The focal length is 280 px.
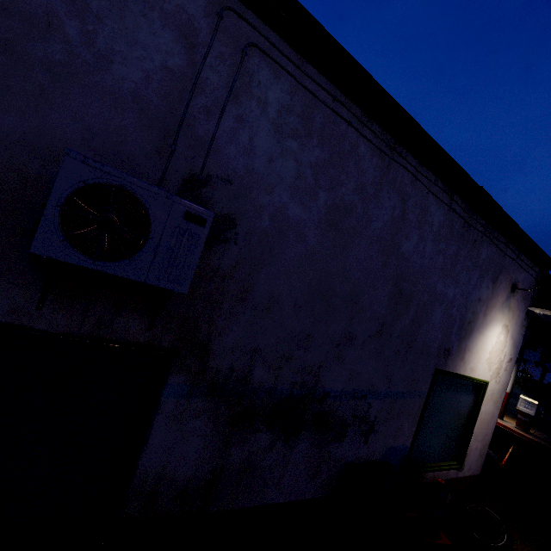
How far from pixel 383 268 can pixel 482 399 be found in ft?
11.9

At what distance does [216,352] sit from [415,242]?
2.64m

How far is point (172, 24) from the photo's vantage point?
183 cm

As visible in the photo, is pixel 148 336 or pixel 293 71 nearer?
pixel 148 336

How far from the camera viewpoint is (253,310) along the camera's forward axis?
2.42 meters

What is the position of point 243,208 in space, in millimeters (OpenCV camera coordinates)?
(-263, -543, 2240)

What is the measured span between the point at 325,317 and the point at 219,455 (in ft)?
5.24

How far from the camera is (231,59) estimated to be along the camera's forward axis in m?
2.03

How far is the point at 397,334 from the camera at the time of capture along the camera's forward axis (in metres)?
3.42

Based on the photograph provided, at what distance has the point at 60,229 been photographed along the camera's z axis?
53.7 inches

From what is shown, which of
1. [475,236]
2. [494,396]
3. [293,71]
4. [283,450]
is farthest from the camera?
[494,396]

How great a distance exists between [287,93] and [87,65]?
4.58 feet

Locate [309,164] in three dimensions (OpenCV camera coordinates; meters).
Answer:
(0.31, -1.00, 2.48)

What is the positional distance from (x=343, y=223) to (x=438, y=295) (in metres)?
1.98

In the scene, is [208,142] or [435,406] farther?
[435,406]

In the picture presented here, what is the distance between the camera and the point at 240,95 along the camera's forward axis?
82.7 inches

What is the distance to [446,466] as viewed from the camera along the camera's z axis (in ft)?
14.9

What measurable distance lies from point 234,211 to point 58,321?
141cm

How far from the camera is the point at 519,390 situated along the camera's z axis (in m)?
30.6

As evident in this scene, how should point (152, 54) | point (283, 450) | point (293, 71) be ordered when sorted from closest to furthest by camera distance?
point (152, 54) → point (293, 71) → point (283, 450)

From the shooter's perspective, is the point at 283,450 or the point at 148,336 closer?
the point at 148,336

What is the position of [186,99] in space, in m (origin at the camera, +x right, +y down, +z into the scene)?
(-0.62, -1.23, 1.93)

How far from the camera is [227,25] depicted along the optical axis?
199 cm
